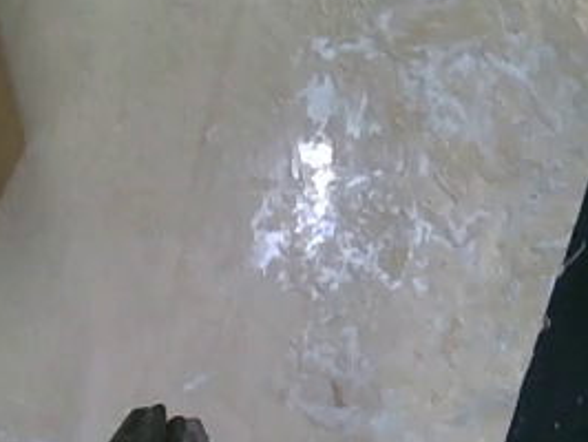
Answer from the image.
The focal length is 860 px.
Taking depth into account, the point at (x=438, y=275) and the point at (x=509, y=376) are 39 millimetres apart.
Measured from the camera, the point at (x=418, y=295) is 231 millimetres away.
The point at (x=531, y=281) appears at a camera distance of 236 millimetres.
